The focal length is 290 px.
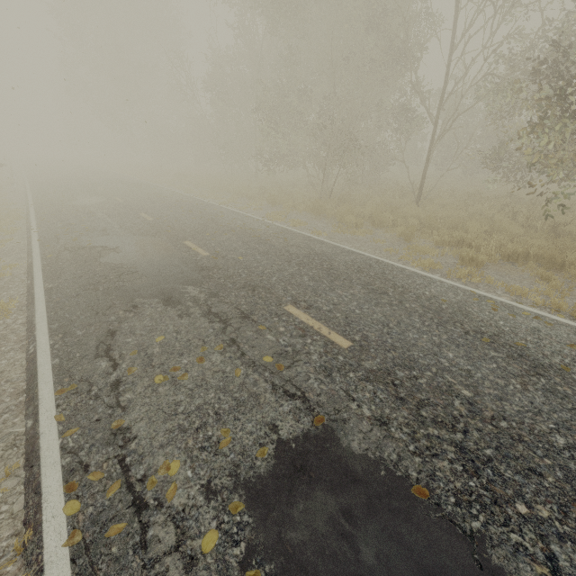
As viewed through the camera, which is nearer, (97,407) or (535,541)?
(535,541)

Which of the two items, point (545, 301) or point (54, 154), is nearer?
point (545, 301)

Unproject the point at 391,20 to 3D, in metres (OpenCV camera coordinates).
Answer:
(4.63, -12.03, 12.94)

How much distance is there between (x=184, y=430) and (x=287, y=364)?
150 centimetres

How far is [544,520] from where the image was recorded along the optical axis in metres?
2.35

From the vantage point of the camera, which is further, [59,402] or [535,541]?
[59,402]

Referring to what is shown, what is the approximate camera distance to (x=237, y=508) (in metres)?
2.48

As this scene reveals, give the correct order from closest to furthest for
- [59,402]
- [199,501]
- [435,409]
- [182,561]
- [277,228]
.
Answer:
[182,561] → [199,501] → [435,409] → [59,402] → [277,228]

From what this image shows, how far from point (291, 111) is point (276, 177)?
629 cm

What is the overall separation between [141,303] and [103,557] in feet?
13.3

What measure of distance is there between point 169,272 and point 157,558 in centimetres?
552

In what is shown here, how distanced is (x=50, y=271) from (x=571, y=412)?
33.2 feet

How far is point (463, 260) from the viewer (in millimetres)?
7750

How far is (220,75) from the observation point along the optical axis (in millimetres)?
20391

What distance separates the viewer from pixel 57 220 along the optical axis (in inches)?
456

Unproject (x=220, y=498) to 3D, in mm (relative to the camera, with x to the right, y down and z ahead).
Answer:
(-598, 1874, 2568)

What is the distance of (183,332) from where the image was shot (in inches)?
186

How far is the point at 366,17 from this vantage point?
13.6 metres

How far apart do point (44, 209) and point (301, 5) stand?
15.5 m

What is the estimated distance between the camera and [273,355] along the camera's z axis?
4180 millimetres

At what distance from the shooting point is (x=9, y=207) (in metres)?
14.5

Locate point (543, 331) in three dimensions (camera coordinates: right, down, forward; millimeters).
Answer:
(4187, 716, 4727)

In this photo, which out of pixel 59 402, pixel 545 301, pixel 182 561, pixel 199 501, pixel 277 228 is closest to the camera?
pixel 182 561
